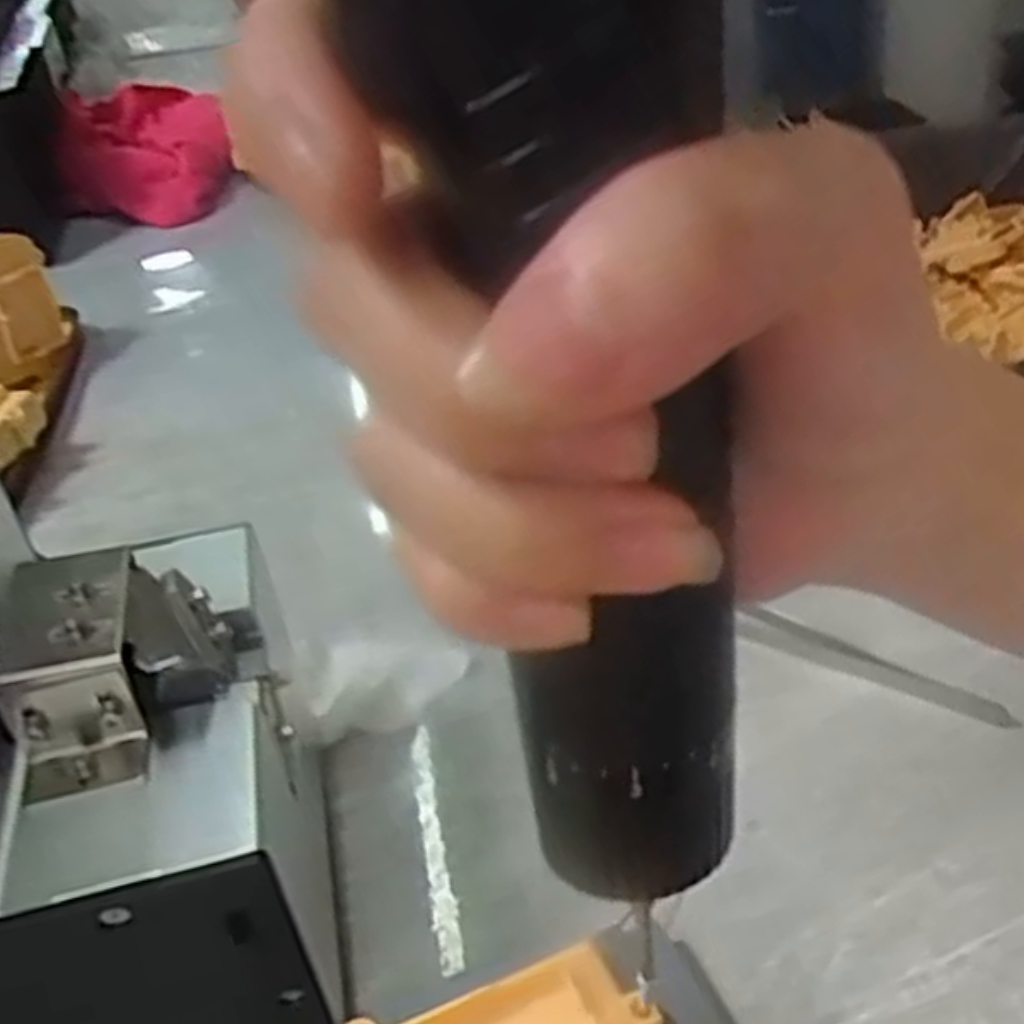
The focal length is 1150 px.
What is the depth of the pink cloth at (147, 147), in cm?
80.2
